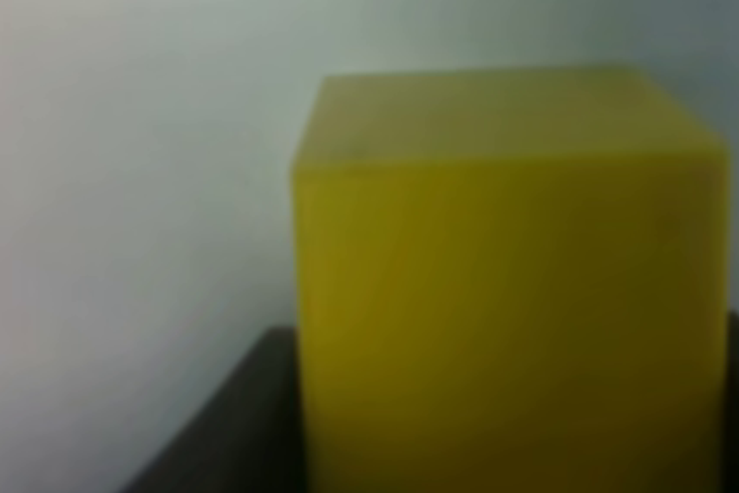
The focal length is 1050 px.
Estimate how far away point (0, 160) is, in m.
0.137
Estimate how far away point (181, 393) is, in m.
0.148
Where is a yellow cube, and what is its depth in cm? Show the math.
Position in the image: (512, 230)
Edge pixels: (300, 294), (725, 294)
Size in pixels = 725 - 300 = 425 px
Actual size: about 4.1 cm
Depth = focal length * actual size / size in pixels = 1050 * 4.1 / 425 = 10.1 cm
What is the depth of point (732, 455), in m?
0.101
